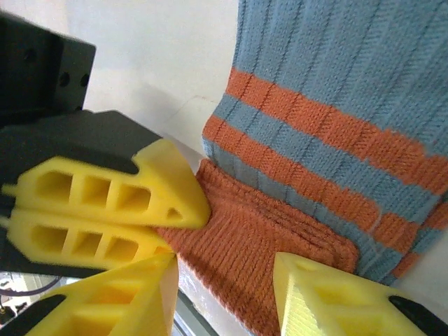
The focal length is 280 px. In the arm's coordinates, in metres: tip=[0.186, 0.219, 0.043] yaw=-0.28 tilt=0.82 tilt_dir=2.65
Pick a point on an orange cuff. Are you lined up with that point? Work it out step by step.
Orange cuff: pixel (259, 238)
Where the gripper would land if lowered vertically: (226, 266)
Error right in the image ≈ 0.005 m
Error up in the image ≈ 0.008 m
Image right, in the arm's axes = (cos(yaw), sin(yaw)) = (cos(-0.28), sin(-0.28)) = (0.961, -0.276)
Image up, in the arm's axes = (-sin(yaw), cos(yaw)) = (0.276, 0.961)
Move = error right × image right + error up × image up = 0.005 × (0.961, -0.276) + 0.008 × (0.276, 0.961) = (0.007, 0.006) m
Goal = tip + move = (0.186, 0.219) + (0.007, 0.006) = (0.193, 0.225) m
Distance to move = √(0.007² + 0.006²) = 0.009 m
Lined up (within 0.02 m)? 0.009 < 0.02, so yes
